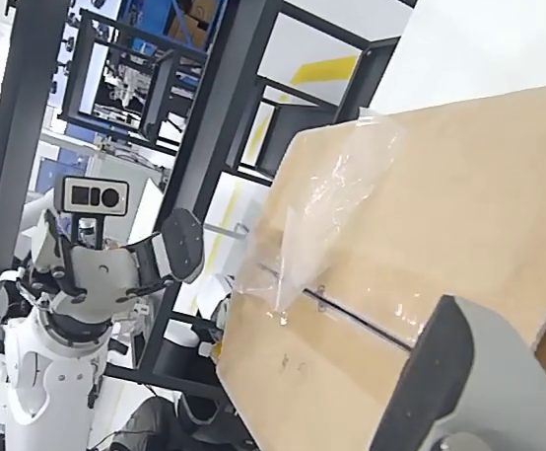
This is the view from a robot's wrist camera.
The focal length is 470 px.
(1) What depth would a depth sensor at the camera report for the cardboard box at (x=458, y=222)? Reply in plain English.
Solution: The cardboard box at (x=458, y=222) sits 23.1 cm from the camera.
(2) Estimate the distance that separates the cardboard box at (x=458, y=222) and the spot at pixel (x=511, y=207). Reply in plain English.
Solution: As the crow flies, the cardboard box at (x=458, y=222) to the spot at pixel (x=511, y=207) is 2.7 cm.
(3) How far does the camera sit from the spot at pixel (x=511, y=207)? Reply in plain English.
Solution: From where the picture was taken, the spot at pixel (x=511, y=207) is about 20.8 cm away.
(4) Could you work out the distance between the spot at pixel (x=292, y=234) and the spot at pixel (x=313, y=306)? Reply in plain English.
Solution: The vector from the spot at pixel (x=292, y=234) to the spot at pixel (x=313, y=306) has a length of 6.7 cm.
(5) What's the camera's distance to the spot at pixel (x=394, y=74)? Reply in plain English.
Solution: The distance from the camera to the spot at pixel (x=394, y=74) comes out to 64.1 cm.
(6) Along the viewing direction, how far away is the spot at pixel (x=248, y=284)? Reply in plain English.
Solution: The spot at pixel (x=248, y=284) sits 42.9 cm from the camera.
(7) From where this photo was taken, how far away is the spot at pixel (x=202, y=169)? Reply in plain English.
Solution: The camera is separated from the spot at pixel (x=202, y=169) by 83.2 cm.
